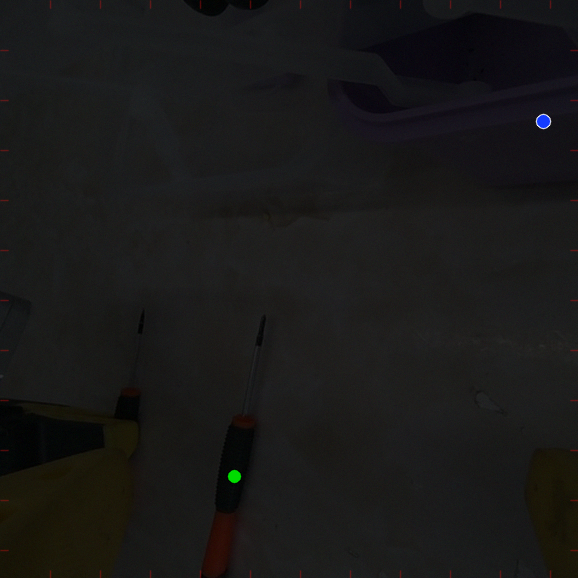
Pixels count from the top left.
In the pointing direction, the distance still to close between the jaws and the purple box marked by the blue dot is 3.2 centimeters.
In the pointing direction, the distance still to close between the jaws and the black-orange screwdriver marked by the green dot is 9.6 centimeters.
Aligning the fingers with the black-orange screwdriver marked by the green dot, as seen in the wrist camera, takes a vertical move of 10.3 centimeters down.
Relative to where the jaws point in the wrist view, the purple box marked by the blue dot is 6.3 centimeters up.
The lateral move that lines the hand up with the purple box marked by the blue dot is 4.4 centimeters right.
